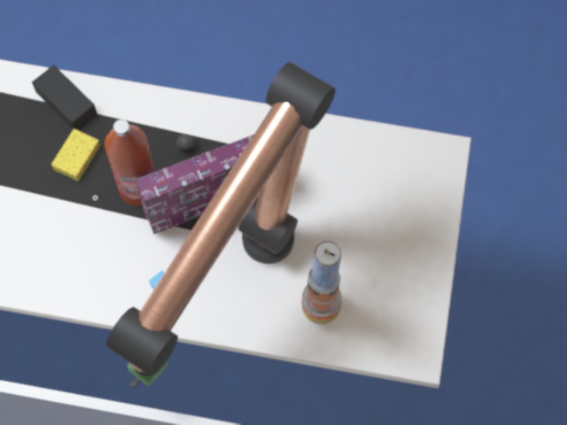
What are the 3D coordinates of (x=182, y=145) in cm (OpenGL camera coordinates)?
(-23.1, 15.3, -247.4)

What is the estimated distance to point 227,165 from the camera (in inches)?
89.96

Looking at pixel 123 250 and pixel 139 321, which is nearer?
pixel 139 321

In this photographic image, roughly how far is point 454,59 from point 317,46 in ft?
1.50

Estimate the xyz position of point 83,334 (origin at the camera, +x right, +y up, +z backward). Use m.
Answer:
(-0.597, -0.364, -3.241)

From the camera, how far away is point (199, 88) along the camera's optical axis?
3.56 meters

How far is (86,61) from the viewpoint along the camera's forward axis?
3.60 m

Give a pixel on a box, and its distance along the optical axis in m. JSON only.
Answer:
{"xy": [186, 186], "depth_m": 2.272}

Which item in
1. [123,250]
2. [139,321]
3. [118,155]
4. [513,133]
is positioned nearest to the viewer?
[139,321]

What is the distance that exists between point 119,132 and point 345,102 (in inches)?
58.34

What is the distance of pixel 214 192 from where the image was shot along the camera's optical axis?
7.748 ft

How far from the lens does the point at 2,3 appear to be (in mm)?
3681

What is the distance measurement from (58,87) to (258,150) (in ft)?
2.46

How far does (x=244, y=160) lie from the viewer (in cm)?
196.5

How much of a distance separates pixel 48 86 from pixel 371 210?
0.80 m

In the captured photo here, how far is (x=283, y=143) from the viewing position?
6.456 feet

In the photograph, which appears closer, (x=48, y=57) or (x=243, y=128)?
(x=243, y=128)

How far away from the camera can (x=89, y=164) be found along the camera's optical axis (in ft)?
8.16
